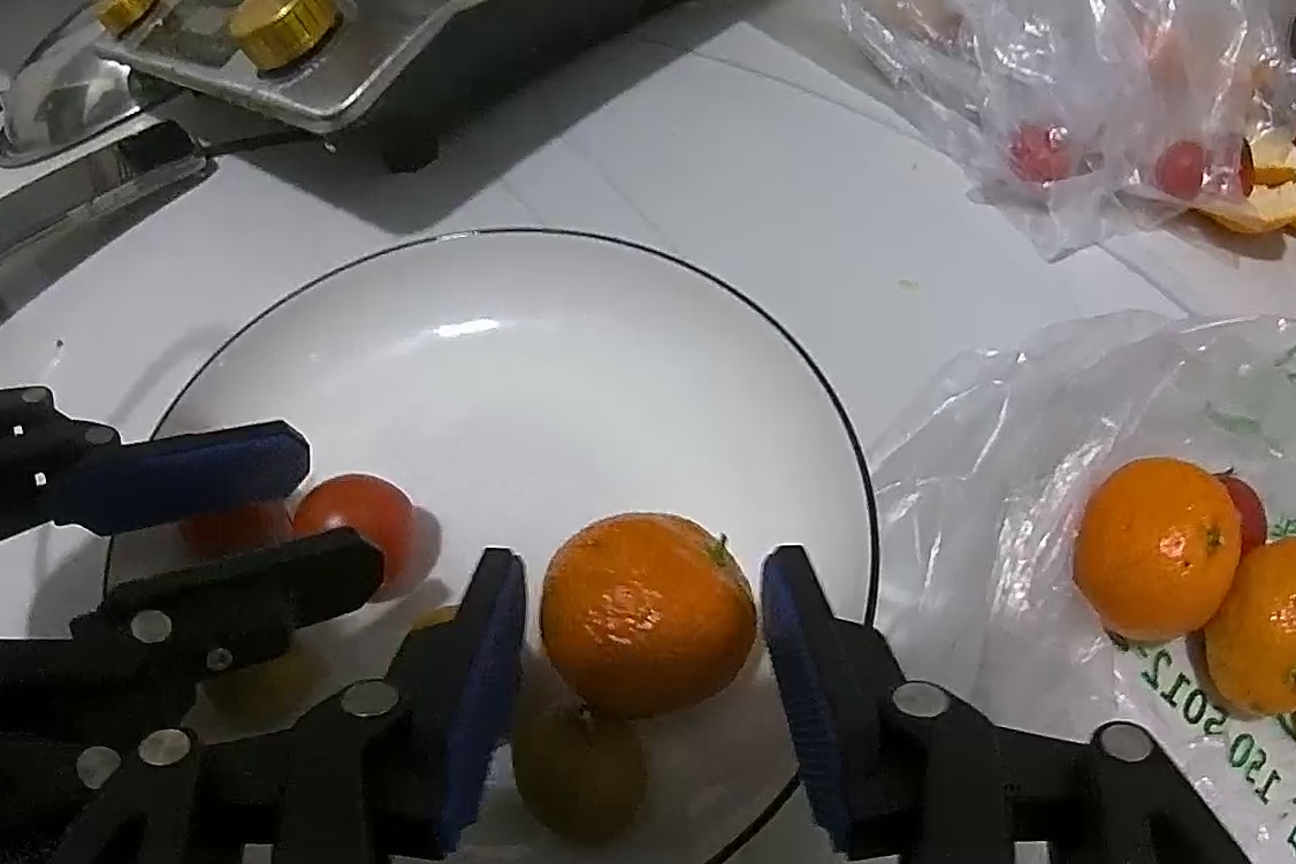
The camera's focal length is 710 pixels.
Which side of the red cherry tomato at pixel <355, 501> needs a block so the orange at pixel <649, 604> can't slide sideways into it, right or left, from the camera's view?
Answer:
Right
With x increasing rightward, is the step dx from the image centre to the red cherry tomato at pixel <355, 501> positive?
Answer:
No
